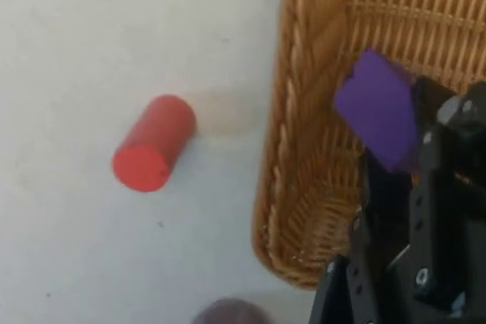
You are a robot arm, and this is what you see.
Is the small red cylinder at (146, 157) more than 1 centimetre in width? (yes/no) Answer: Yes.
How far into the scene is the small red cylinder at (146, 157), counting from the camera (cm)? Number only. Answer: 32.6
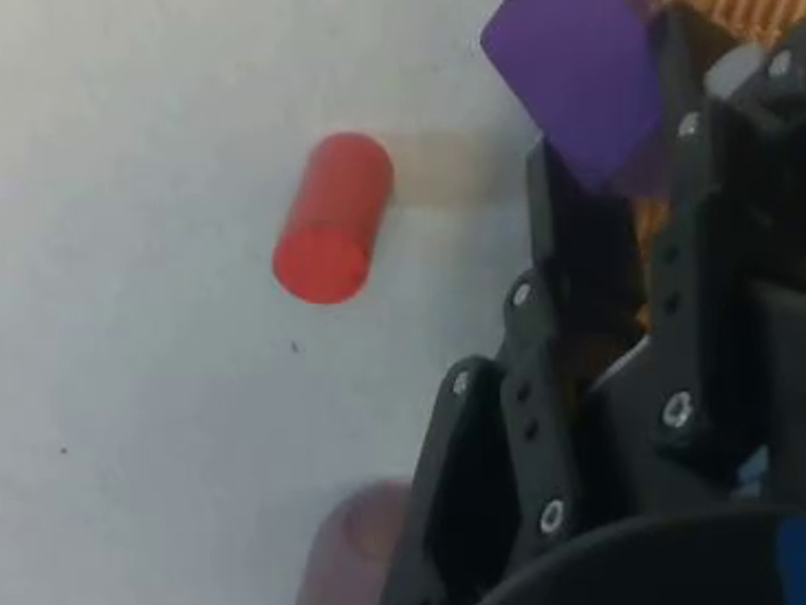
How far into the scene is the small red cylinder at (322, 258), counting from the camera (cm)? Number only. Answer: 39.6
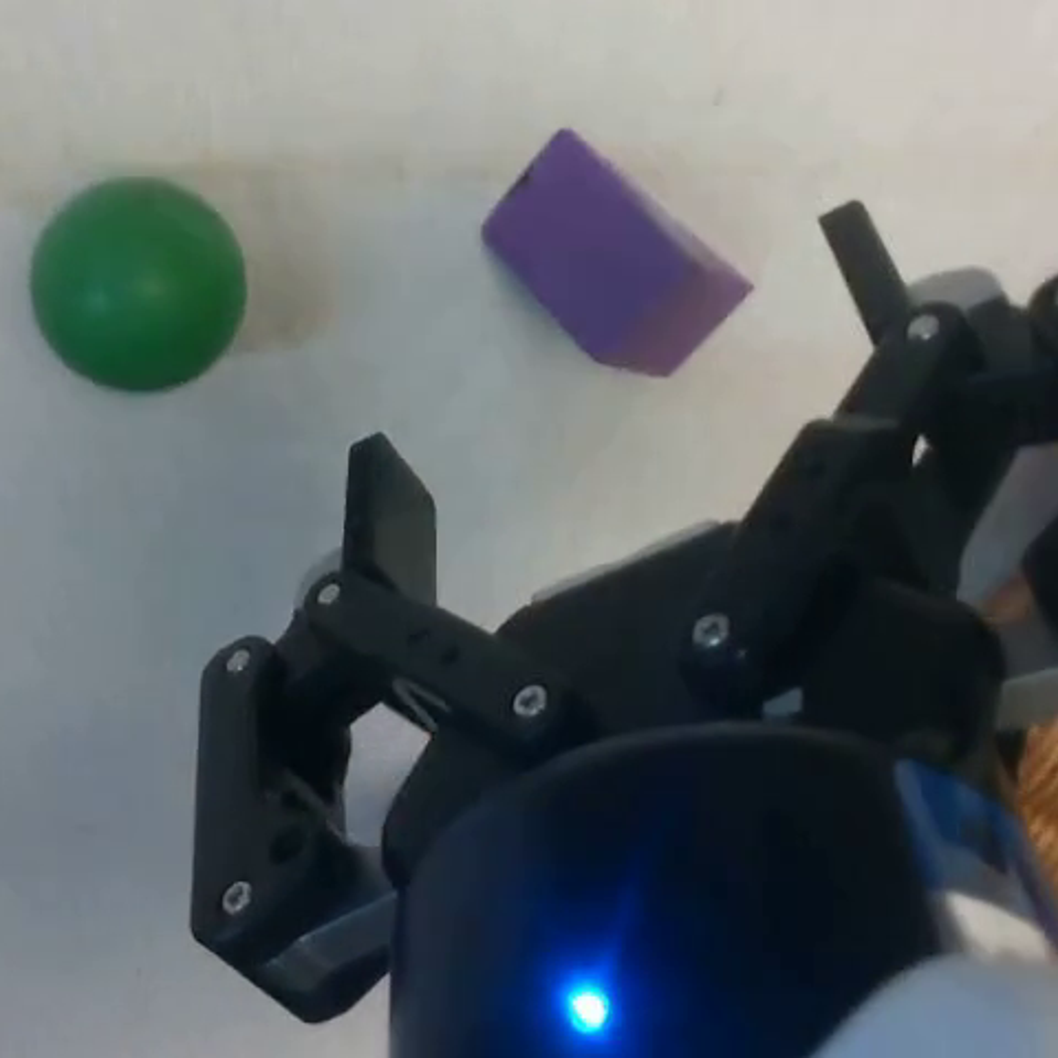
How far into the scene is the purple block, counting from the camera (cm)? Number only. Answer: 27.7
